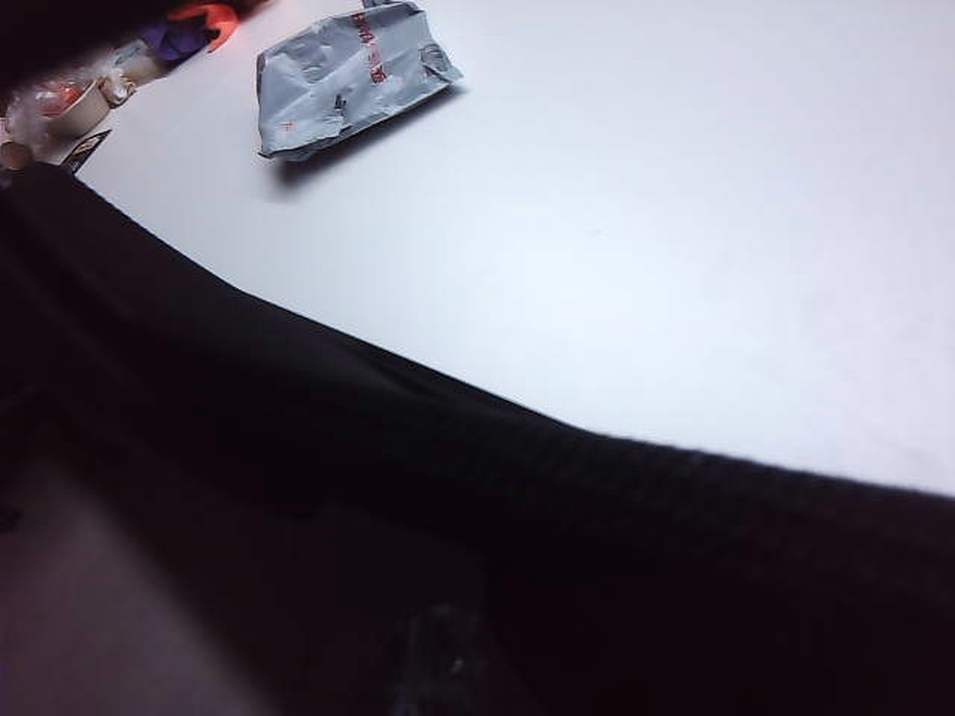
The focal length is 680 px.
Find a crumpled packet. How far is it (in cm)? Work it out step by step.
Pixel: (351, 76)
Edges: (259, 115), (430, 34)
Apparent size = sqrt((430 - 259)^2 + (115 - 34)^2) = 189 px
Physical size ≈ 20.3 cm
Depth = focal length * physical size / apparent size = 680 * 20.3 / 189 = 73.0 cm
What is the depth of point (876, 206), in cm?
37.3
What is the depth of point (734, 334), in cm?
36.4
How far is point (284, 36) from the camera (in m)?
1.031
